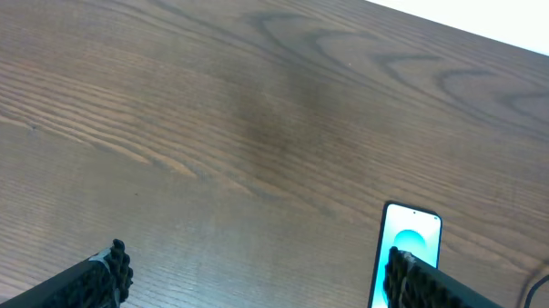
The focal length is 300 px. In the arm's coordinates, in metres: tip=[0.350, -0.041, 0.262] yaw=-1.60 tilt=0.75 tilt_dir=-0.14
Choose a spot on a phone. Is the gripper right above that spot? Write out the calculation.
Phone: at (411, 228)
Where the gripper would land: (234, 255)
Gap right in the picture: about 0.221 m
Gap up in the picture: about 0.034 m
Picture right, in the arm's axes = (cos(yaw), sin(yaw)) = (cos(-1.60), sin(-1.60)) = (-0.029, -1.000)
Picture up, in the arm's axes = (-sin(yaw), cos(yaw)) = (1.000, -0.029)
Move = gap right * picture right + gap up * picture up = 0.221 * (-0.029, -1.000) + 0.034 * (1.000, -0.029) = (0.028, -0.222) m
Target = tip + move = (0.350, -0.041) + (0.028, -0.222) = (0.378, -0.263) m
Distance to move = sqrt(0.028^2 + (-0.222)^2) = 0.224 m
Lined up (within 0.02 m)? 0.224 >= 0.02, so no
